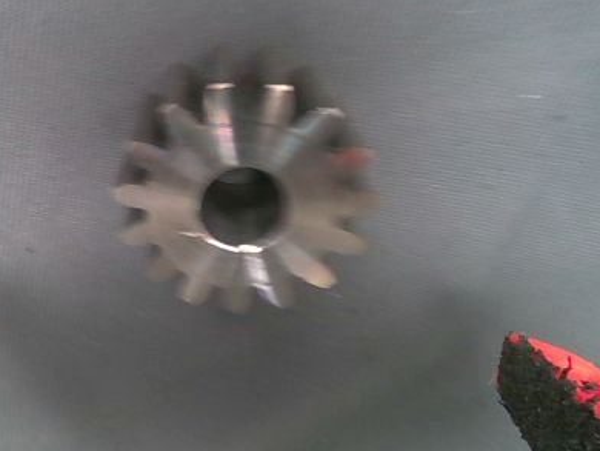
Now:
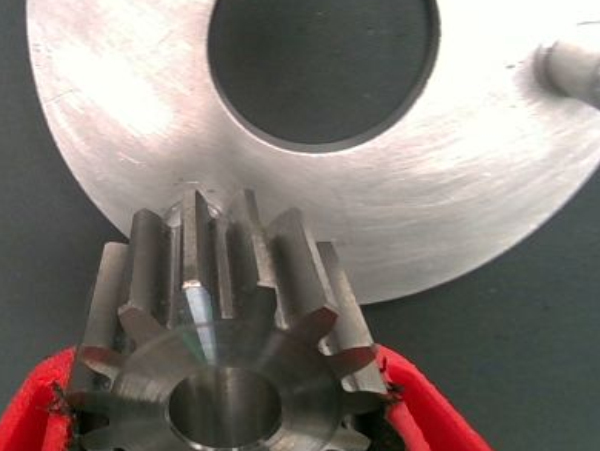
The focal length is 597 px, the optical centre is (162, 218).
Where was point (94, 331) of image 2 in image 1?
on the gripper
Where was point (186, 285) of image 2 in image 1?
moved
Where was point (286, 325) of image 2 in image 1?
moved
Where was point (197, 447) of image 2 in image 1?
moved
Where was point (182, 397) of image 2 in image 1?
on the gripper
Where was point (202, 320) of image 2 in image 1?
moved
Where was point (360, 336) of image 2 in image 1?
on the gripper
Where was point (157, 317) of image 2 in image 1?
on the gripper
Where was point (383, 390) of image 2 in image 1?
on the gripper
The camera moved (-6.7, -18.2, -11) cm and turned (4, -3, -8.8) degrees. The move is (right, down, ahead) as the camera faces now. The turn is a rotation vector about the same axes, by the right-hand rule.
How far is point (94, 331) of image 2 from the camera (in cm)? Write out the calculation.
Same point in image 1: it moves with the camera, so can't triangulate
Depth by eye ≈ 7.9 cm
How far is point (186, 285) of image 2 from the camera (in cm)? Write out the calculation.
Same point in image 1: it moved, so can't triangulate
Depth by eye ≈ 7.6 cm
